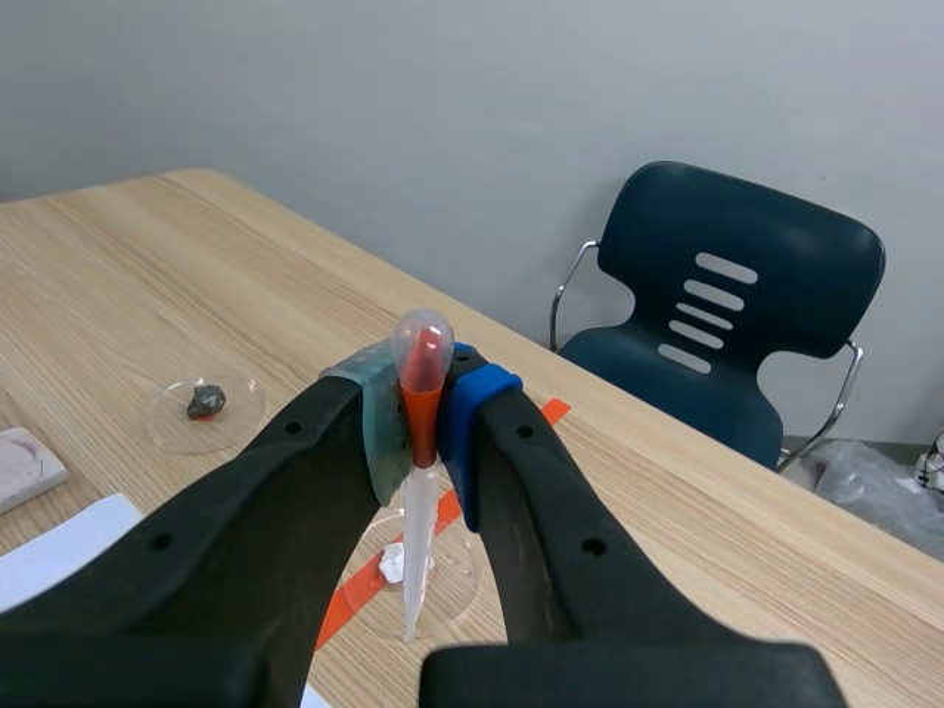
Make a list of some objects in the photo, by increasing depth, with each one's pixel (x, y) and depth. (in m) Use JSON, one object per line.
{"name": "white paper sheet", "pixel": [27, 571], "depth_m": 0.342}
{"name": "orange tape strip", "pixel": [362, 587], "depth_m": 0.369}
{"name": "white clump", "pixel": [391, 564], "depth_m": 0.373}
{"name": "clear petri dish", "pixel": [453, 580], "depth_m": 0.383}
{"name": "white rectangular block", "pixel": [28, 468], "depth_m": 0.388}
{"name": "clear petri dish", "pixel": [164, 419], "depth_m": 0.457}
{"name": "dark gray rock", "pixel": [207, 400], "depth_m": 0.458}
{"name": "dark blue chair", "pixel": [724, 275], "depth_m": 1.019}
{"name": "clear plastic bag", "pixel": [859, 480], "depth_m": 1.422}

